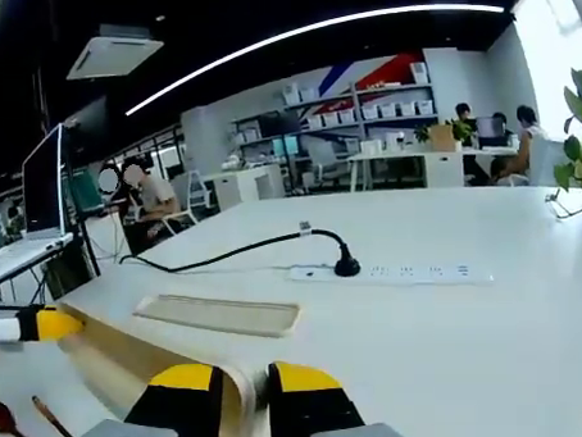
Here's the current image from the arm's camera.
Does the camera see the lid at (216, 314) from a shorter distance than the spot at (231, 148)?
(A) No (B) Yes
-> B
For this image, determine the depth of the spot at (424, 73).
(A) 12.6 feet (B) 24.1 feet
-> A
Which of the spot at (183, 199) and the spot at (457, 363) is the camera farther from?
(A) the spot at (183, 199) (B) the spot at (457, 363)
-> A
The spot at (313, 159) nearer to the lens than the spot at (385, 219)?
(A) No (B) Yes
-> A
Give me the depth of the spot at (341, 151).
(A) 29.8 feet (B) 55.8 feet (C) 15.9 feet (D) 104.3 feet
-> C
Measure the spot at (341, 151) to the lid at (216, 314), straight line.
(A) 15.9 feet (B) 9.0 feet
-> A
